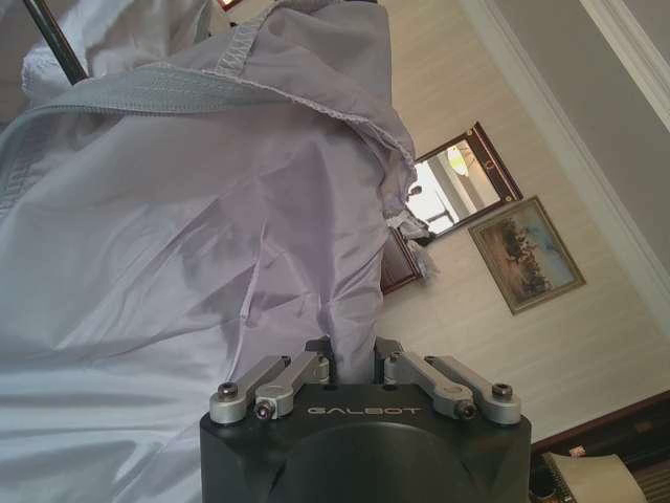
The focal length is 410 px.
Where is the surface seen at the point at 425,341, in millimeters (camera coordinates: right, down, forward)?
(828, 750, 3542)

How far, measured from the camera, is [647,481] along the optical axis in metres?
2.266

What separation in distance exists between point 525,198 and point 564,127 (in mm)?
672

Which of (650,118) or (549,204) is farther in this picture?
(549,204)

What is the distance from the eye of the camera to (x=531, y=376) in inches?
130.99

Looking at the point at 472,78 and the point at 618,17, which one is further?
the point at 472,78

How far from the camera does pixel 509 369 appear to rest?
11.056ft

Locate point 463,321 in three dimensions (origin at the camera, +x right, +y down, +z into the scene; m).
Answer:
(1.135, 0.568, 3.481)

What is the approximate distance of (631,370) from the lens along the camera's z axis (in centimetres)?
316.1

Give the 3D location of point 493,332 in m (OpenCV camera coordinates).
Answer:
(1.371, 0.656, 3.418)

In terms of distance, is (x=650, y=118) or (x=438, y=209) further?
(x=438, y=209)

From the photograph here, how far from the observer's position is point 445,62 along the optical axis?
366.3 cm

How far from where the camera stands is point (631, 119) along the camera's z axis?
8.584 feet

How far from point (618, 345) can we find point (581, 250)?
787 millimetres

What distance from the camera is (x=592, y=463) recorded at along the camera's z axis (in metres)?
2.055

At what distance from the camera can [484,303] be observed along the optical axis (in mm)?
3451

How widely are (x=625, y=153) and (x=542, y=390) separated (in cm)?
190.2

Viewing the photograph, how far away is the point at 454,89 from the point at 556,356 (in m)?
2.432

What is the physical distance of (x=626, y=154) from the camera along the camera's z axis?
2861mm

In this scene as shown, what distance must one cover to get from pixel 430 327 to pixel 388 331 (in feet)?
1.194

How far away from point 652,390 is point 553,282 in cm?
106.9
